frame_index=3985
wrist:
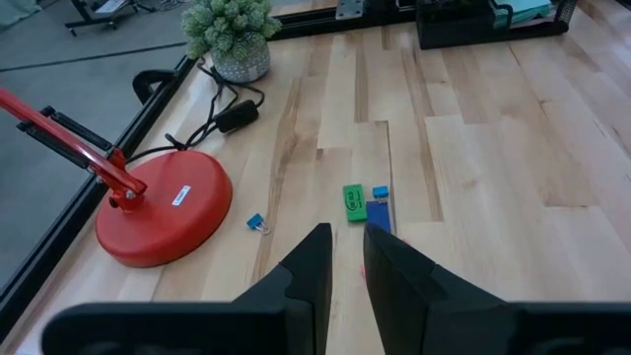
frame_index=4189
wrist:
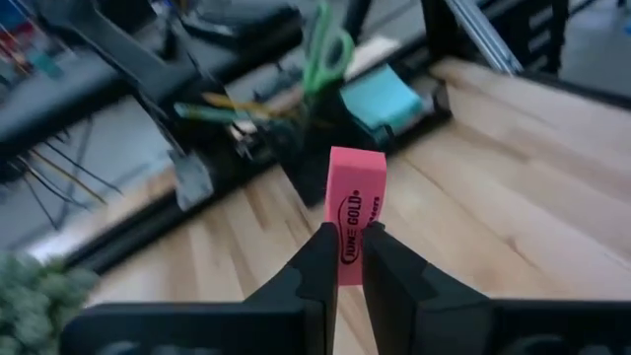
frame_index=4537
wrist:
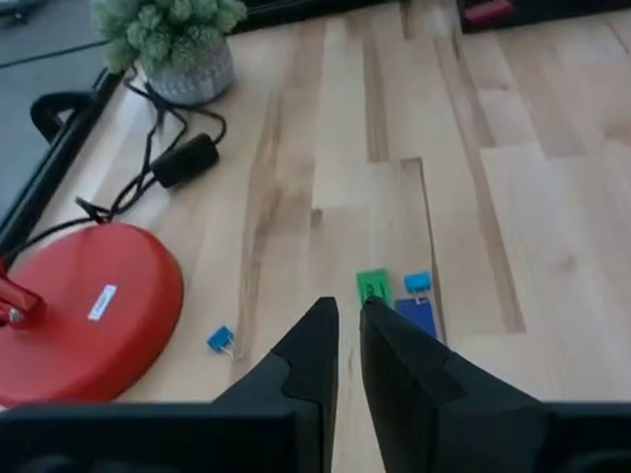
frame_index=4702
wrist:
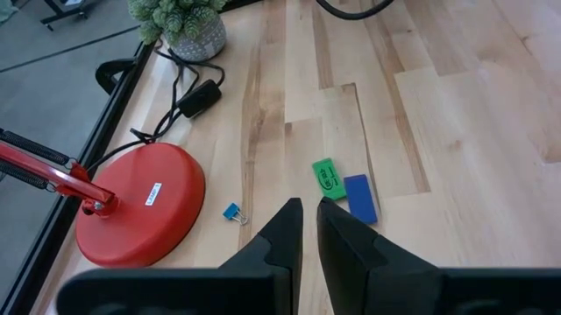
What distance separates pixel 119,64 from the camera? 48.4 cm
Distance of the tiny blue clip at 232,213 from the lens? 27.9 cm
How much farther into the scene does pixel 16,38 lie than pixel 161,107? 327.5 cm
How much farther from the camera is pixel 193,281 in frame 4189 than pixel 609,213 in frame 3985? 8.6 cm
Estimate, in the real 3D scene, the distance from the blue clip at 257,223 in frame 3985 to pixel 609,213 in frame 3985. 31.5 cm
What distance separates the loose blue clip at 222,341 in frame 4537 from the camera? 27.1 cm
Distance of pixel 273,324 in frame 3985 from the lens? 3.5 cm
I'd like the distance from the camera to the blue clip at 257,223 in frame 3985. 32.5 cm
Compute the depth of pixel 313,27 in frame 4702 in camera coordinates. 43.0 cm
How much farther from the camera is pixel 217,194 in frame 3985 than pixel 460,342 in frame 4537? 9.5 cm
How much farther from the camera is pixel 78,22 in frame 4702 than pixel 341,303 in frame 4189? 308.9 cm
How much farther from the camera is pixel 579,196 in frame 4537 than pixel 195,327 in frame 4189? 25.1 cm
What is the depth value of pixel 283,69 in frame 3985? 54.1 cm
